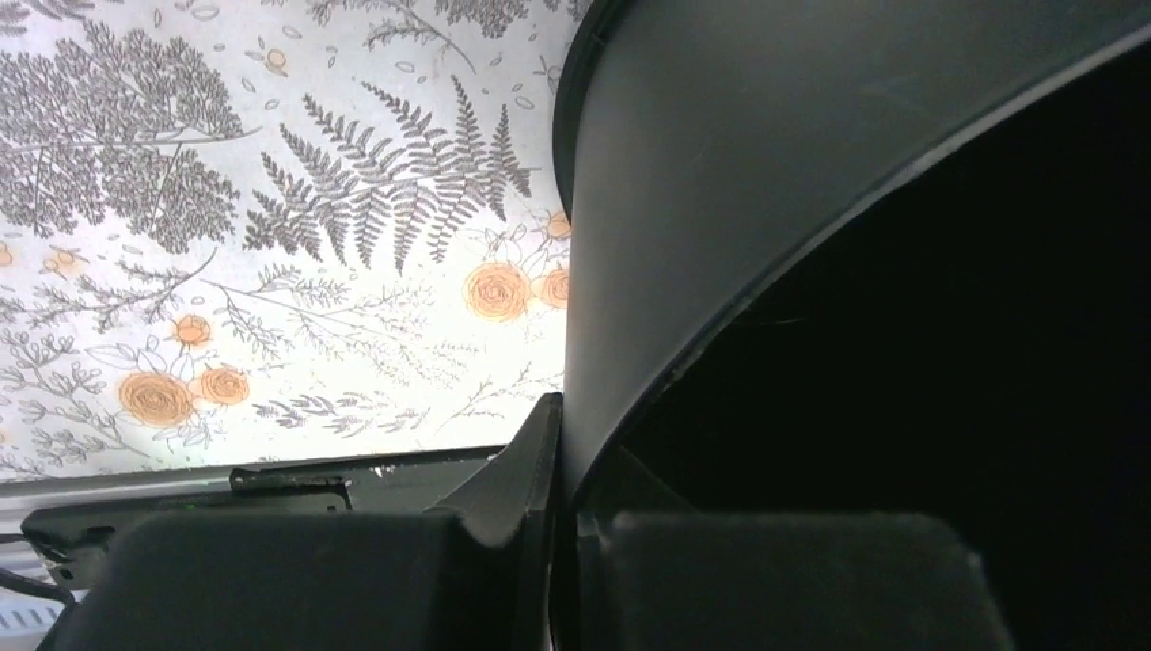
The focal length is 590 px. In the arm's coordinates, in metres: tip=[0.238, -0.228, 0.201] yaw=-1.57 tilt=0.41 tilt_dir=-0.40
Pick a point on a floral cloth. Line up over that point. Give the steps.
Floral cloth: at (285, 233)
Spot straight below the gripper: (514, 198)
Offset right in the image ≈ -0.123 m
Offset up in the image ≈ -0.015 m
Image right, in the arm's axes = (cos(yaw), sin(yaw)) = (cos(-1.57), sin(-1.57)) = (0.001, -1.000)
Image up, in the arm's axes = (-sin(yaw), cos(yaw)) = (1.000, 0.001)
Move = offset right · image right + offset up · image up = -0.123 · (0.001, -1.000) + (-0.015) · (1.000, 0.001) = (-0.015, 0.123) m
Goal = tip + move = (0.238, -0.228) + (-0.015, 0.123) = (0.223, -0.105) m
Length of the move = √((-0.015)² + 0.123²) = 0.124 m
Lined up to begin with (within 0.02 m)? 0.124 ≥ 0.02, so no
